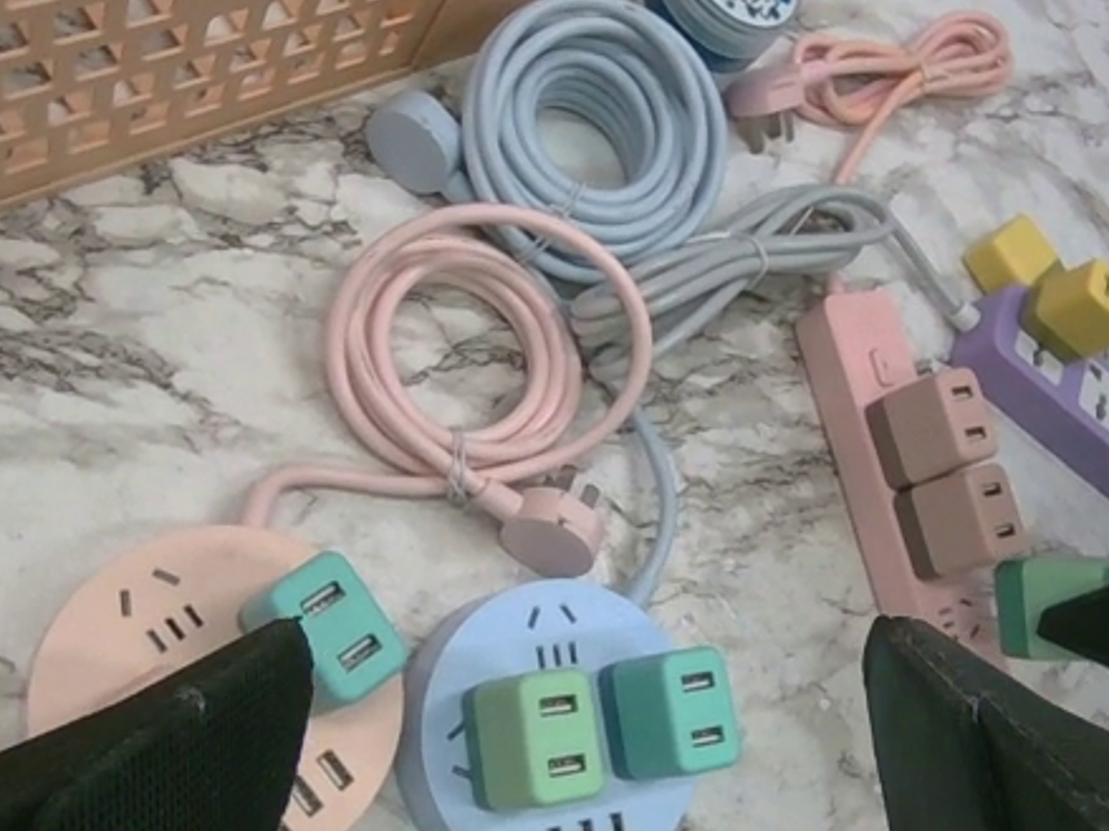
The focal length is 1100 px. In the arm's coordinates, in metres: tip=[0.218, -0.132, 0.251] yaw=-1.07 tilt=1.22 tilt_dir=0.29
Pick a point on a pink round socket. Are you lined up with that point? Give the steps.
Pink round socket: pixel (155, 627)
Where the gripper would land, going straight down: (235, 749)
Gap right in the picture ~ -0.031 m
Gap up in the picture ~ 0.033 m
Picture right, in the arm's axes = (cos(yaw), sin(yaw)) = (cos(-1.07), sin(-1.07)) = (0.480, -0.877)
Picture up, in the arm's axes = (-sin(yaw), cos(yaw)) = (0.877, 0.480)
Move = gap right * picture right + gap up * picture up = -0.031 * (0.480, -0.877) + 0.033 * (0.877, 0.480) = (0.014, 0.043) m
Goal = tip + move = (0.218, -0.132) + (0.014, 0.043) = (0.232, -0.089) m
Length of the move = sqrt(0.014**2 + 0.043**2) = 0.045 m
Lined up (within 0.02 m)? 0.045 >= 0.02, so no
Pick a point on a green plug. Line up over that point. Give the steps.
Green plug: pixel (1049, 589)
Where the gripper would land, going straight down: (235, 749)
Gap right in the picture ~ 0.289 m
Gap up in the picture ~ 0.065 m
Picture right, in the arm's axes = (cos(yaw), sin(yaw)) = (cos(-1.07), sin(-1.07)) = (0.480, -0.877)
Picture up, in the arm's axes = (-sin(yaw), cos(yaw)) = (0.877, 0.480)
Move = gap right * picture right + gap up * picture up = 0.289 * (0.480, -0.877) + 0.065 * (0.877, 0.480) = (0.196, -0.222) m
Goal = tip + move = (0.218, -0.132) + (0.196, -0.222) = (0.414, -0.354) m
Length of the move = sqrt(0.196**2 + (-0.222)**2) = 0.296 m
Already lined up (within 0.02 m)? 0.296 >= 0.02, so no
